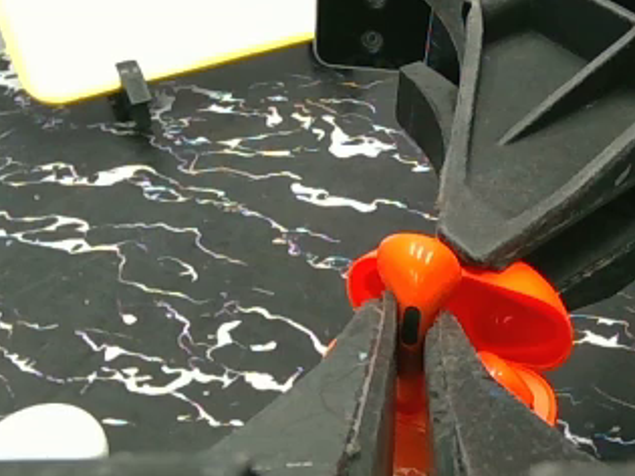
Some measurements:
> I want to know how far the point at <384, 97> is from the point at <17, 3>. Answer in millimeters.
They're about 233 millimetres apart.
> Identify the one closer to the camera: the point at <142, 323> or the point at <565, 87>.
That's the point at <565, 87>.
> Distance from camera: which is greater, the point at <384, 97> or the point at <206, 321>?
The point at <384, 97> is farther.
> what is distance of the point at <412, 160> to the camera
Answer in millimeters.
The point at <412, 160> sits about 464 millimetres away.
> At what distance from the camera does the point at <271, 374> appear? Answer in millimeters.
About 348 millimetres.
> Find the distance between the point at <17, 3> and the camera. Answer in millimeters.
That's 507 millimetres.
